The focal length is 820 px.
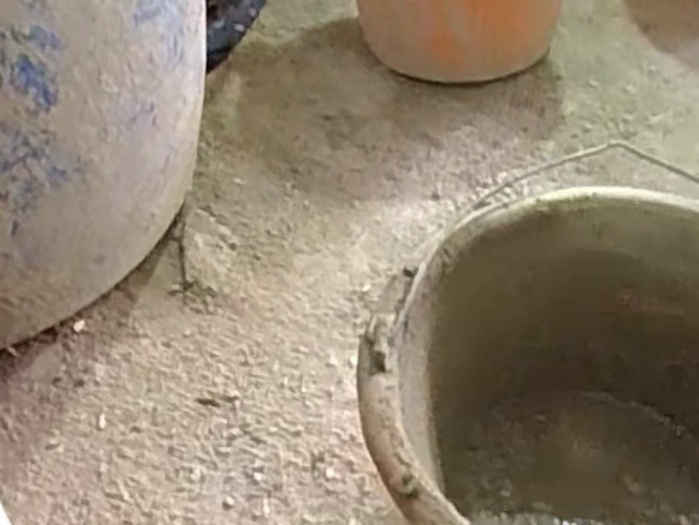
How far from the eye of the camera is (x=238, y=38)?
2.769 ft

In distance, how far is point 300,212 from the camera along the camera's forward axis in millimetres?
686

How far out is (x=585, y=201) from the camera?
0.453m

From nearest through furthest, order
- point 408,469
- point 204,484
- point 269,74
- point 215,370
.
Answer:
point 408,469
point 204,484
point 215,370
point 269,74

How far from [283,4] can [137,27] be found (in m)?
0.446

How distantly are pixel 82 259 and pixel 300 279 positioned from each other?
0.532 feet

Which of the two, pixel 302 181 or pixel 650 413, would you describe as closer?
pixel 650 413

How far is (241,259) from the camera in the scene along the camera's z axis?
0.657 meters

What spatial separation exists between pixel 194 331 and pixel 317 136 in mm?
223

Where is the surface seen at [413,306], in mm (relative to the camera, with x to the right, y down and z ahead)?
(34, 22, 427)

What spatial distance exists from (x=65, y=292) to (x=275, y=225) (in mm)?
173

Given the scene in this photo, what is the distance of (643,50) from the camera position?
2.697 ft

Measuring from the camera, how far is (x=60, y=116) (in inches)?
18.35

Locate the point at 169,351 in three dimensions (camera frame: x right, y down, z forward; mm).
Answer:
(-130, 64, 606)

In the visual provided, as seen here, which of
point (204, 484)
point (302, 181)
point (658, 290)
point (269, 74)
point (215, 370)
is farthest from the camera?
point (269, 74)

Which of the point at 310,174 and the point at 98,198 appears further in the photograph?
the point at 310,174

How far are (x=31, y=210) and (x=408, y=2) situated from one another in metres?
0.410

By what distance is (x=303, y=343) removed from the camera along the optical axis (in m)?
0.601

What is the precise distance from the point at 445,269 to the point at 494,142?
315 mm

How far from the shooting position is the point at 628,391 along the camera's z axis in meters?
0.528

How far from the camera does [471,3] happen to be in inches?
30.66

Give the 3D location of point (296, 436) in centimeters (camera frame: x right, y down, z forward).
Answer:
(-3.4, 11.4, 55.1)

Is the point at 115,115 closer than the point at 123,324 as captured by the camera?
Yes
